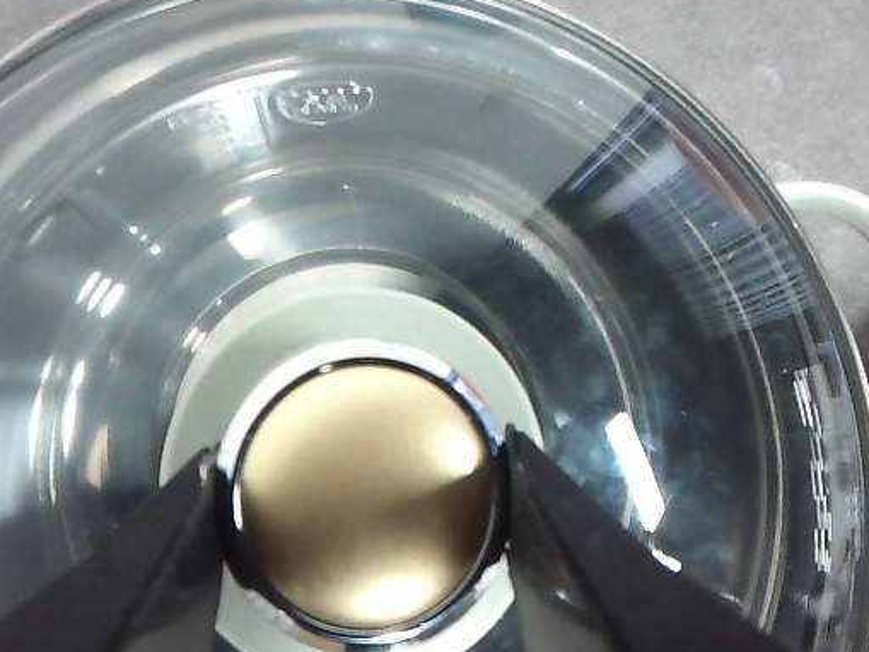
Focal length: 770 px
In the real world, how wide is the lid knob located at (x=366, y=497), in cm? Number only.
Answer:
4.0
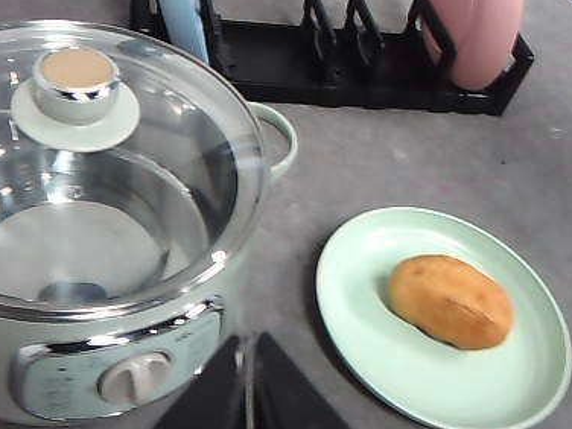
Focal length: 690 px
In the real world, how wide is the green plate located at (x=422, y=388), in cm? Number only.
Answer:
20.5
